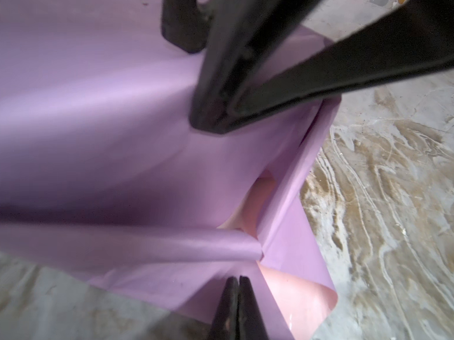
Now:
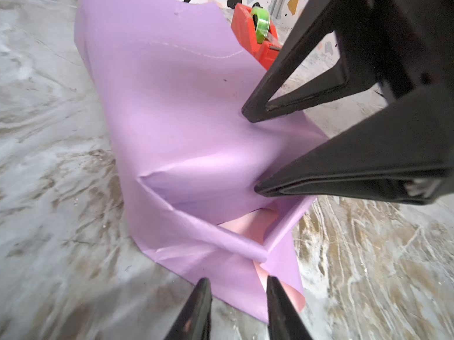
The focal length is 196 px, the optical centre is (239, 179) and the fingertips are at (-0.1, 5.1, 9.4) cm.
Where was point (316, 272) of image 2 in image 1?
[330, 248]
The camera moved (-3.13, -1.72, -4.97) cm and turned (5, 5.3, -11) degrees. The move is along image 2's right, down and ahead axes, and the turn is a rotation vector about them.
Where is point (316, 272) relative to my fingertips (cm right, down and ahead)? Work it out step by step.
Match in image 1: (330, 248)
Lens distortion: small
Without the rotation = (330, 248) rotated by (-5, -5.3, 11) degrees = (296, 280)
Shift in x = 296 - 316 = -20 px
Pixels from centre = 296 - 239 = 57 px
Depth = (focal length * move right - pixels from centre * move ahead) / shift = (196 * (-3.13) - 57 * (-4.97)) / (-20) = (-613.48 - (-283.29)) / (-20) = -330.19 / (-20) = 16.5 cm
Right of the camera ~ 6.5 cm
Down from the camera ~ 7.3 cm
Offset = (right, down, depth) - fingertips = (6.5, 7.3, 16.5) - (-0.1, 5.1, 9.4) = (6.6, 2.2, 7.1) cm
If I closed now, would that point be between the fingertips? no
